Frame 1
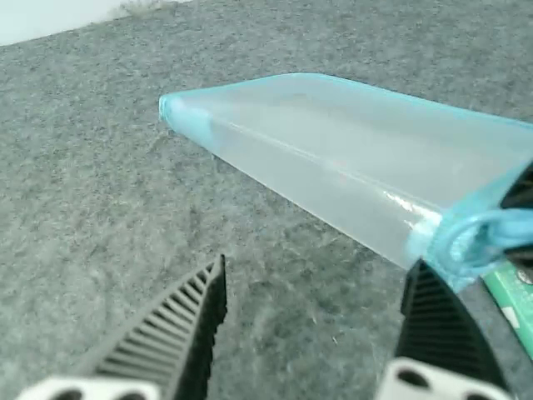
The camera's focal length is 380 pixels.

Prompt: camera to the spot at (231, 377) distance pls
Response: 19.0cm.

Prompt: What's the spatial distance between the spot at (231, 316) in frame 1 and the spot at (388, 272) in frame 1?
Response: 9.3cm.

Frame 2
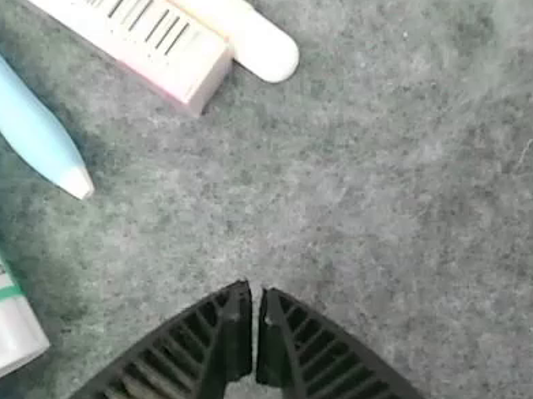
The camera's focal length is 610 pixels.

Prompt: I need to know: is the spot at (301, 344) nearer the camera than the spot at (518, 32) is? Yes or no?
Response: Yes.

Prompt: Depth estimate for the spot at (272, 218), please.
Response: 13.7cm.

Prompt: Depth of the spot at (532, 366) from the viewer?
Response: 13.0cm.

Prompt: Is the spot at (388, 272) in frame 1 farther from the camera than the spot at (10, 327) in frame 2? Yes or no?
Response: Yes.

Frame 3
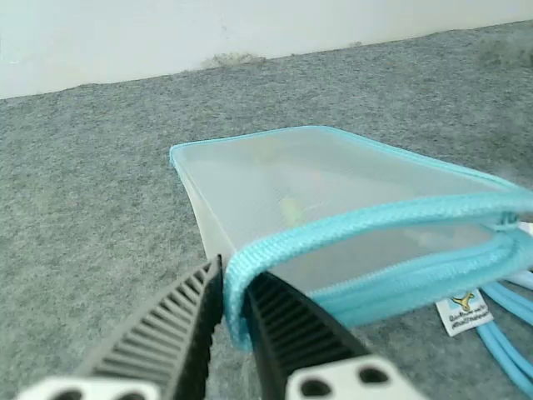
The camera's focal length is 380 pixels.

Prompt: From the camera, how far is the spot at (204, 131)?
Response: 33.3cm.

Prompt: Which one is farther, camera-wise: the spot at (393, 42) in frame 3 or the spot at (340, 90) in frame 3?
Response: The spot at (393, 42) in frame 3.

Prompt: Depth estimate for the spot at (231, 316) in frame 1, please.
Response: 20.8cm.

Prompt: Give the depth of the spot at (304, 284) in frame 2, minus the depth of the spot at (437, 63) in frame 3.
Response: -26.3cm.

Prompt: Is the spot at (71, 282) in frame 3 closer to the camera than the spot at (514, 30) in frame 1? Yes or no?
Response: Yes.

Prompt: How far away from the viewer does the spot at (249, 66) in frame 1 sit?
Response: 33.1cm.

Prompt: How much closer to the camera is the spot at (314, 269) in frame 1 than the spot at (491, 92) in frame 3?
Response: 13.5cm.

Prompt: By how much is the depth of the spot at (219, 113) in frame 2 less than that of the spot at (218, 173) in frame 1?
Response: 12.3cm.

